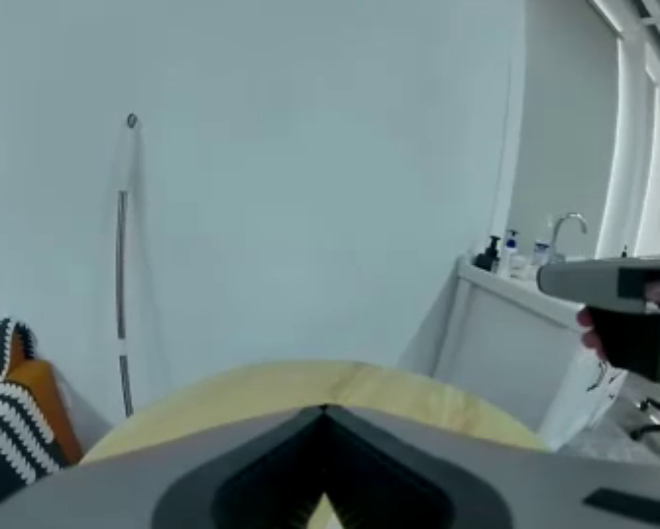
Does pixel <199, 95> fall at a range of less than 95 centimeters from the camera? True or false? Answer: true
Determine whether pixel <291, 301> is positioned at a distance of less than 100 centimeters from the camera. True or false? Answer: true
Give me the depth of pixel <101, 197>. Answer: 57 centimeters
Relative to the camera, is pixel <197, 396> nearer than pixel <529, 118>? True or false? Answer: true
